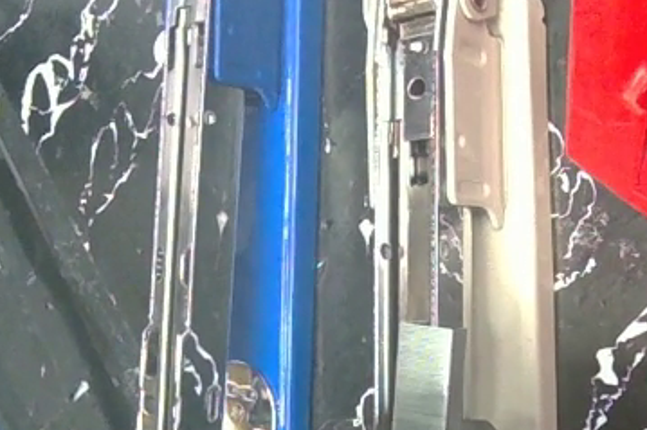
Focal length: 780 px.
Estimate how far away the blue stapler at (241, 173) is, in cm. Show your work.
True size ≈ 4.0 cm
Edge pixels: (159, 169), (317, 178)
Size in the image = √((317 − 159)² + (178 − 169)²) = 158 px
Depth = focal length × true size / size in the image = 780 × 4.0 / 158 = 19.7 cm
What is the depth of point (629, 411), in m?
0.162
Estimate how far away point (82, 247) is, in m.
0.273
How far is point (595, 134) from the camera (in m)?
0.123
